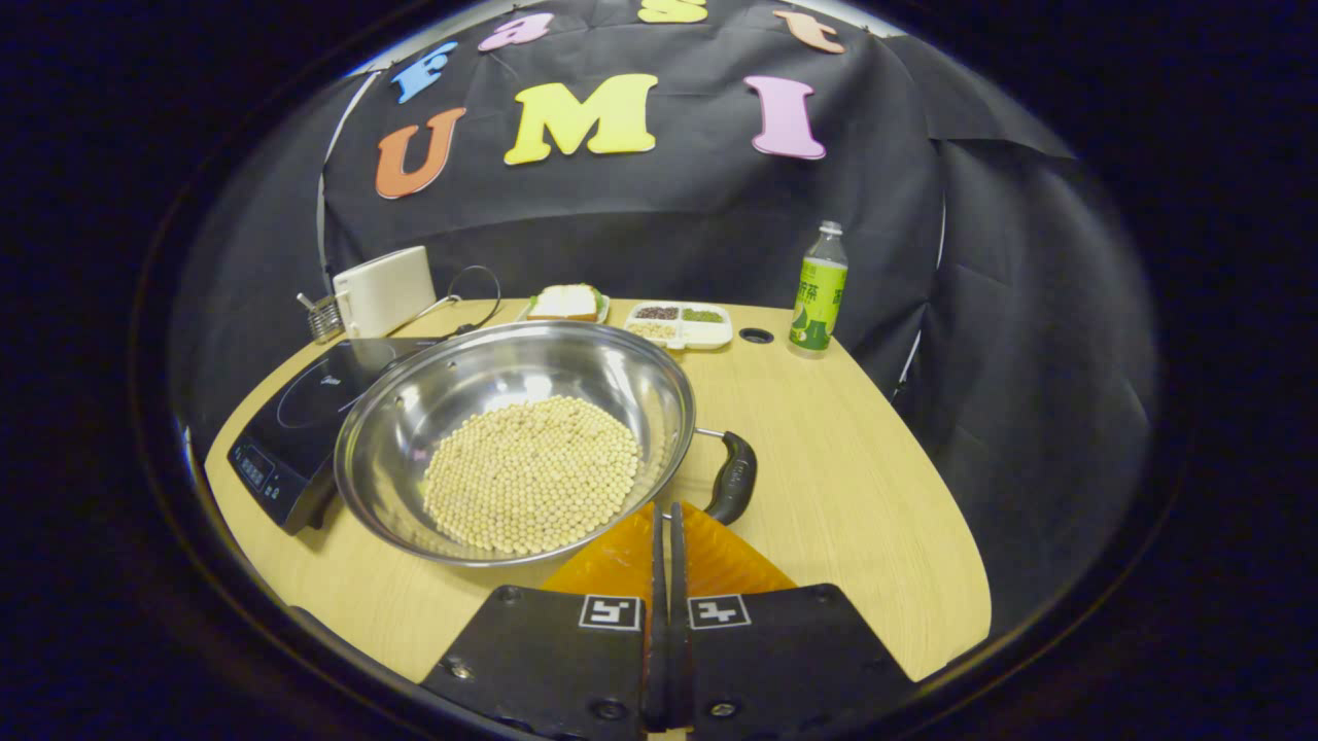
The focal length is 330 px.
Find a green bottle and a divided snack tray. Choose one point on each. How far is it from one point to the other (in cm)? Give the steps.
Green bottle: at (821, 284), depth: about 37.6 cm
Divided snack tray: at (697, 336), depth: about 46.7 cm
Gap across the image: about 16.8 cm
Depth gap = 46.7 - 37.6 = 9.1 cm
Total distance = sqrt(gap across the image^2 + depth gap^2) = sqrt(16.8^2 + 9.1^2) = 19.1 cm
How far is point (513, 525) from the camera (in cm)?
18.5
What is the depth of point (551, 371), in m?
0.319
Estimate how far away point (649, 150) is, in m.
0.572
